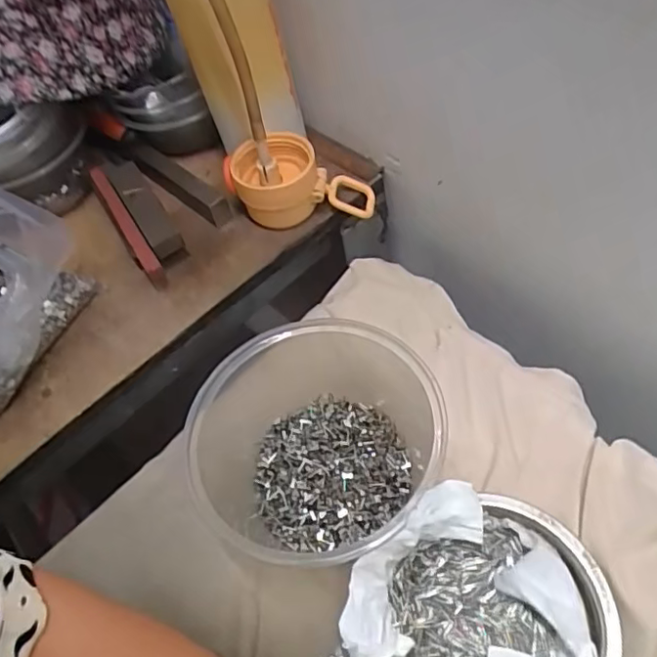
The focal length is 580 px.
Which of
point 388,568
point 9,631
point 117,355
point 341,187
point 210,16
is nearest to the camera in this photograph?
point 9,631

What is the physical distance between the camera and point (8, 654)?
0.222m

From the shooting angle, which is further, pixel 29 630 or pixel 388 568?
pixel 388 568

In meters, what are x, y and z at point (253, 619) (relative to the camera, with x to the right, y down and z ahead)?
(-0.043, 0.166, 0.333)

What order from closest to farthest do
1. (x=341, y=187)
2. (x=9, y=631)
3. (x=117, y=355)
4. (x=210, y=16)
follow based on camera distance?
(x=9, y=631) < (x=210, y=16) < (x=117, y=355) < (x=341, y=187)

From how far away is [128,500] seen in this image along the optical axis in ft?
1.303

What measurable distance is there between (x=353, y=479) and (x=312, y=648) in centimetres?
9.4

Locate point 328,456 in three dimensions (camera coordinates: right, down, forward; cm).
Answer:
(0.0, 8.0, 36.6)

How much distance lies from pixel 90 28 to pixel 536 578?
1.588 feet

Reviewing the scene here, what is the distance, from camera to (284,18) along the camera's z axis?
456 mm

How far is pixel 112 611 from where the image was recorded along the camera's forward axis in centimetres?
25.8

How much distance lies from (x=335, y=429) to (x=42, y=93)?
0.319m

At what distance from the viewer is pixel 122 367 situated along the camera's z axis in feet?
1.359

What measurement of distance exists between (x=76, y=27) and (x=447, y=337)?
0.362 meters

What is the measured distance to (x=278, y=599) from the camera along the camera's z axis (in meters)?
0.333

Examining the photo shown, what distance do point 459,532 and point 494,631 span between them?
53 mm

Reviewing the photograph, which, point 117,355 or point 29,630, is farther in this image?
point 117,355

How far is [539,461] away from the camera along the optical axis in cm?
36.1

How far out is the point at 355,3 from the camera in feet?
0.974

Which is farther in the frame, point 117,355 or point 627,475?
point 117,355

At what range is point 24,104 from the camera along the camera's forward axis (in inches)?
16.44

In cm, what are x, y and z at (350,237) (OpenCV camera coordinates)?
(1.9, -7.9, 50.2)

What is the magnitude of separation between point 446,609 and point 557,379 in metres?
0.172
